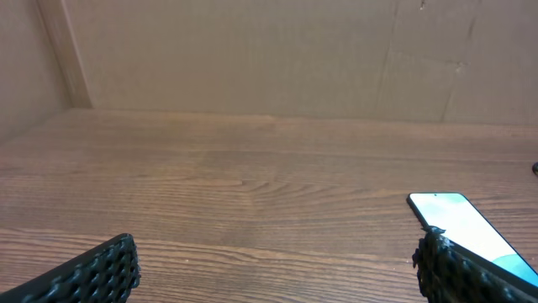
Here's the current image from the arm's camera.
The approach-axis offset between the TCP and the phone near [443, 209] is 0.202 m.
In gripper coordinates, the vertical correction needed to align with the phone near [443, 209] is 0.142 m down.
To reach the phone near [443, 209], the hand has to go right.
